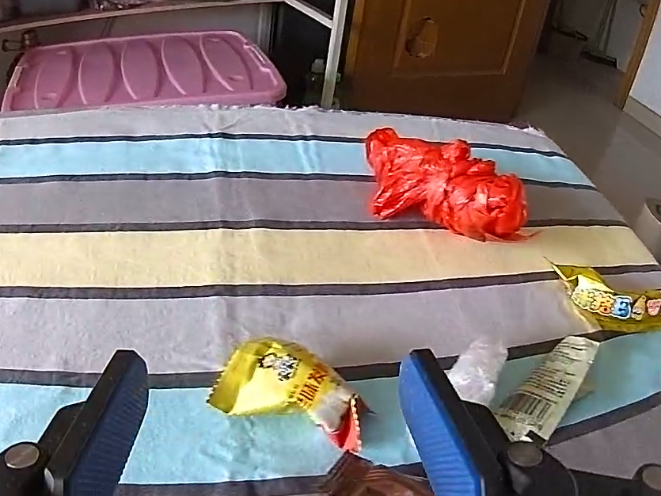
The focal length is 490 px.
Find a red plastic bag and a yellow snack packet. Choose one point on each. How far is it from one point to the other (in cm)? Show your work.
Red plastic bag: at (456, 188), depth ≈ 26.8 cm
Yellow snack packet: at (271, 375), depth ≈ 18.3 cm
Offset across the image ≈ 13.3 cm
Depth offset = 26.8 − 18.3 = 8.5 cm
Straight-line distance = √(offset across the image² + depth offset²) = √(13.3² + 8.5²) = 15.8 cm
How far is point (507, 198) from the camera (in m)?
0.249
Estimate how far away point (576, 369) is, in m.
0.198
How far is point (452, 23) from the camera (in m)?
1.244
